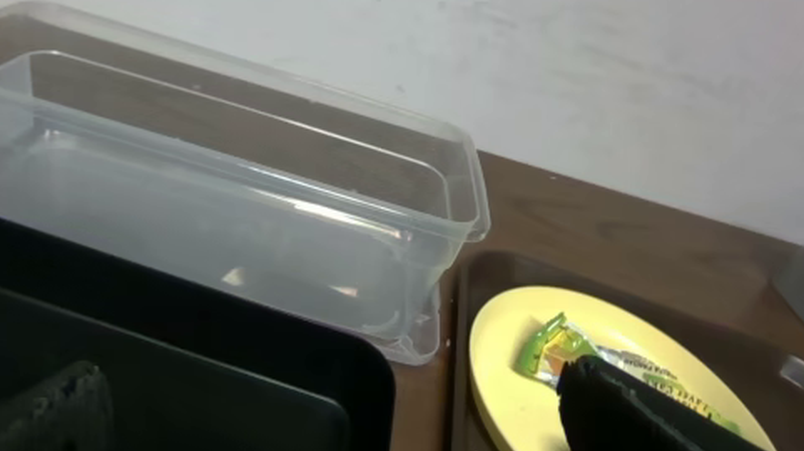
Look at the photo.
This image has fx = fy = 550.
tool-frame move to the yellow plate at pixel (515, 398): 10.8 cm right, 17.3 cm down, 16.2 cm forward
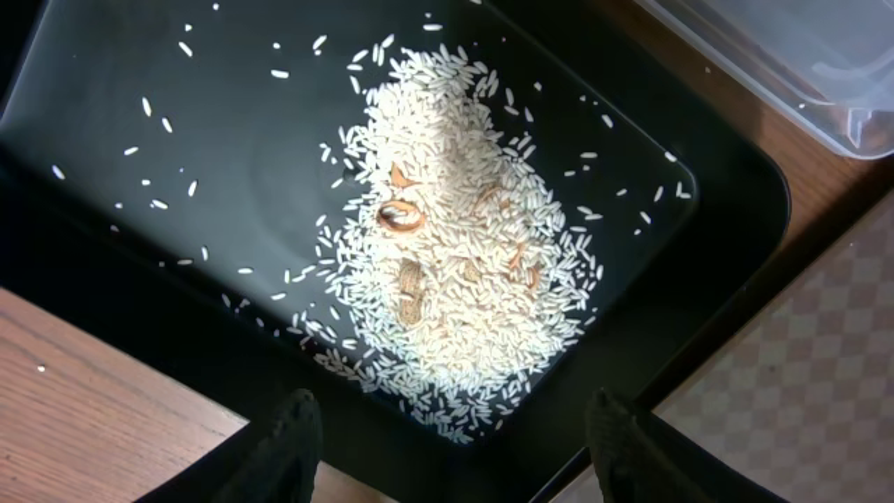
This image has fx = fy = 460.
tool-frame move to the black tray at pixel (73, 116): 14.7 cm left, 4.3 cm up, 11.0 cm forward
